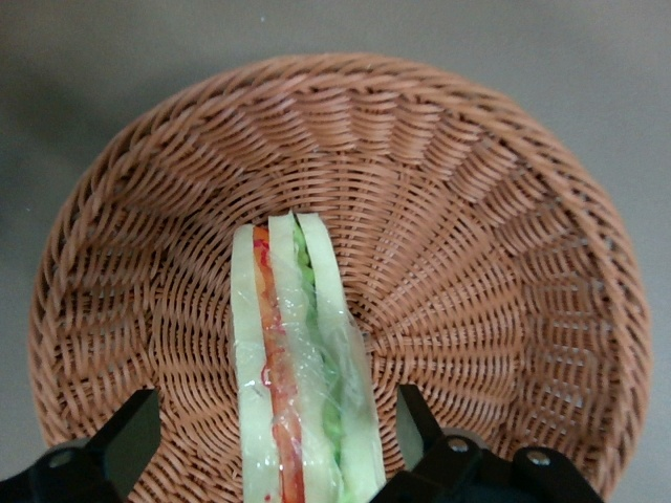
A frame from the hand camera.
distance from the basket @ [493, 241] to point [567, 325]	5.6 cm
deeper object, point [131, 22] vs the sandwich @ [299, 368]	point [131, 22]
farther one between point [8, 245] and point [567, 325]	point [8, 245]
the basket @ [493, 241] depth from viewpoint	22.0 cm
point [367, 227] camera range	21.8 cm
